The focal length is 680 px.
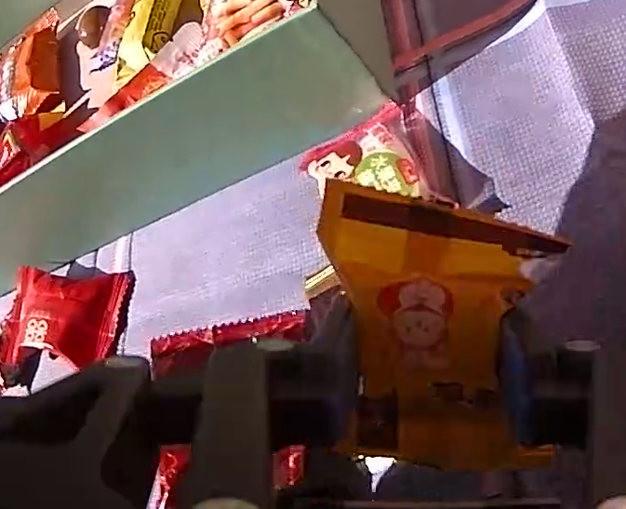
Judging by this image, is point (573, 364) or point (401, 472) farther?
point (401, 472)

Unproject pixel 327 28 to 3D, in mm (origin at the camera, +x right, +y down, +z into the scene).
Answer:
(4, -74, 218)

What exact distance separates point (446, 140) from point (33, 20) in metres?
0.388

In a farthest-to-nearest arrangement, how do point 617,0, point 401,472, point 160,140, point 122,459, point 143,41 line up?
point 143,41 → point 160,140 → point 617,0 → point 401,472 → point 122,459

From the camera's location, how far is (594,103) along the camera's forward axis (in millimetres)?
207

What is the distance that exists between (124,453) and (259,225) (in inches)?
7.55

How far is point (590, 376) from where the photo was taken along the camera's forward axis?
87 millimetres

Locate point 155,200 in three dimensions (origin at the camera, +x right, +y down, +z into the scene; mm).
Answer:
(-68, -22, 293)

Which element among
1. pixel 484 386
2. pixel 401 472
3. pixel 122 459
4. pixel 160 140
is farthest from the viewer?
pixel 160 140

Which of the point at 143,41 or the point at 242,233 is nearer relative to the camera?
the point at 242,233

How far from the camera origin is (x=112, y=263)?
31.4 centimetres

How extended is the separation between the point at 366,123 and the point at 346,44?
37 millimetres

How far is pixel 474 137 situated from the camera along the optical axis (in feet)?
0.749

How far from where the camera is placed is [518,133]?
0.219 m

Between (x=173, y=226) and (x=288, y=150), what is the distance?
0.217 ft

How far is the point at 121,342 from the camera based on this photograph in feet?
0.944

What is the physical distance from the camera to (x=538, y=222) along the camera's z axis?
20.2cm

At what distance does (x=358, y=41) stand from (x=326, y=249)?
11.9 cm

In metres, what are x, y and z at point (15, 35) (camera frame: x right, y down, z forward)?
(-0.241, -0.161, 0.492)

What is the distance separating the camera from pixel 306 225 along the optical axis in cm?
25.5

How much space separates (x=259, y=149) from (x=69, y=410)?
0.631ft

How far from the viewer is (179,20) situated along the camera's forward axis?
37.5cm

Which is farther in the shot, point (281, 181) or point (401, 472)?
point (281, 181)
